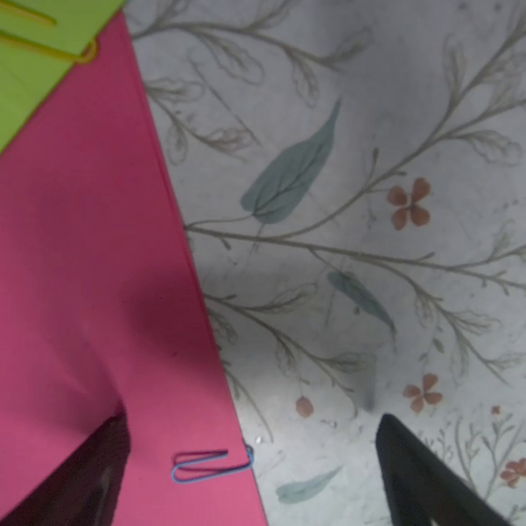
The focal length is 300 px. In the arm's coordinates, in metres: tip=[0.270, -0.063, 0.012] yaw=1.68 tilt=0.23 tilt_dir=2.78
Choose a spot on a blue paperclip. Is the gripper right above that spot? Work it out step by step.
Blue paperclip: pixel (211, 467)
Going straight down, the gripper lands at: (248, 422)
Error right in the image ~ -0.013 m
Error up in the image ~ -0.017 m
Image right, in the arm's axes = (cos(yaw), sin(yaw)) = (cos(1.68), sin(1.68)) = (-0.109, 0.994)
Image up, in the arm's axes = (-sin(yaw), cos(yaw)) = (-0.994, -0.109)
Move = error right * image right + error up * image up = -0.013 * (-0.109, 0.994) + (-0.017) * (-0.994, -0.109) = (0.018, -0.011) m
Goal = tip + move = (0.270, -0.063) + (0.018, -0.011) = (0.288, -0.074) m
Length of the move = sqrt(0.018**2 + (-0.011)**2) = 0.021 m
Lined up (within 0.02 m)? 0.021 >= 0.02, so no
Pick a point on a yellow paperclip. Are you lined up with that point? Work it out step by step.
Yellow paperclip: pixel (16, 41)
Going straight down, the gripper lands at: (248, 422)
Error right in the image ~ -0.051 m
Error up in the image ~ 0.101 m
Image right, in the arm's axes = (cos(yaw), sin(yaw)) = (cos(1.68), sin(1.68)) = (-0.109, 0.994)
Image up, in the arm's axes = (-sin(yaw), cos(yaw)) = (-0.994, -0.109)
Move = error right * image right + error up * image up = -0.051 * (-0.109, 0.994) + 0.101 * (-0.994, -0.109) = (-0.095, -0.062) m
Goal = tip + move = (0.270, -0.063) + (-0.095, -0.062) = (0.175, -0.125) m
Length of the move = sqrt((-0.095)**2 + (-0.062)**2) = 0.113 m
Lined up (within 0.02 m)? 0.113 >= 0.02, so no
